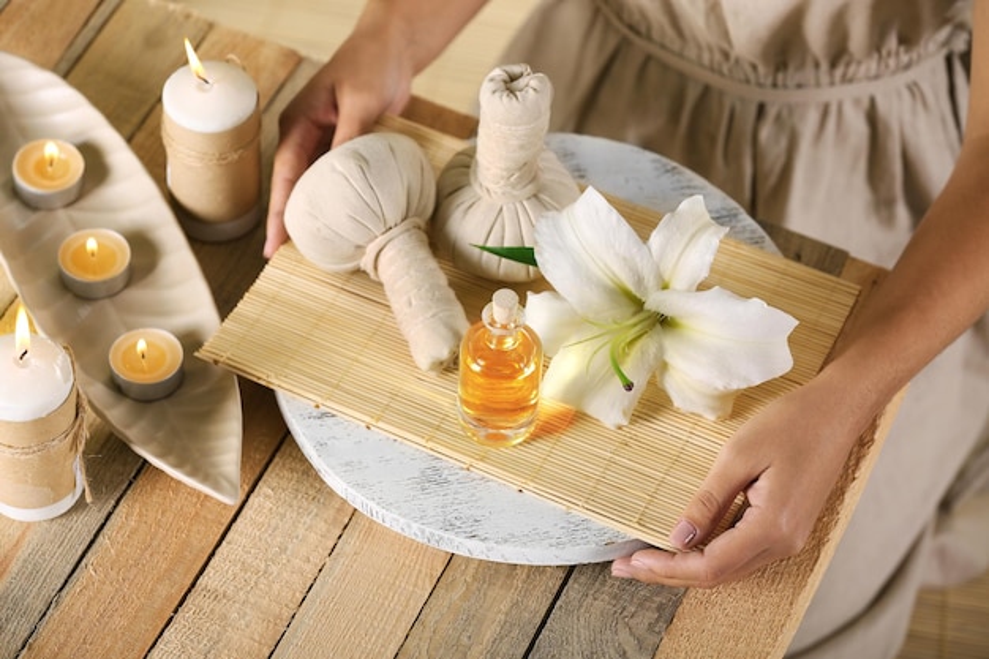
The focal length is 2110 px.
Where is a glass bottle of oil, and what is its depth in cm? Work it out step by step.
Pixel: (500, 373)
Edge pixels: (496, 444), (504, 288)
Size in pixels = sqrt((504 - 496)^2 + (444 - 288)^2) = 156 px
Physical size ≈ 7.8 cm
Depth = focal length * physical size / size in pixels = 2110 * 7.8 / 156 = 105.5 cm
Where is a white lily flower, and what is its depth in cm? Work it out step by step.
Pixel: (646, 315)
Edge pixels: (536, 258), (779, 375)
Size in pixels = sqrt((779 - 536)^2 + (375 - 258)^2) = 270 px
Physical size ≈ 13.4 cm
Depth = focal length * physical size / size in pixels = 2110 * 13.4 / 270 = 104.7 cm
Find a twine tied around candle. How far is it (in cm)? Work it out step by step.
Pixel: (206, 147)
Edge pixels: (165, 144), (256, 149)
Size in pixels = sqrt((256 - 165)^2 + (149 - 144)^2) = 91 px
Physical size ≈ 5.0 cm
Depth = focal length * physical size / size in pixels = 2110 * 5.0 / 91 = 115.9 cm
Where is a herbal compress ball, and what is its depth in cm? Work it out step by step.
Pixel: (379, 234)
Edge pixels: (335, 149), (452, 361)
Size in pixels = sqrt((452 - 335)^2 + (361 - 149)^2) = 242 px
Physical size ≈ 12.5 cm
Depth = focal length * physical size / size in pixels = 2110 * 12.5 / 242 = 109.0 cm
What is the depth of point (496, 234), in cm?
110.1
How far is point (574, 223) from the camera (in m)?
1.044
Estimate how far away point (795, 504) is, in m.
1.070
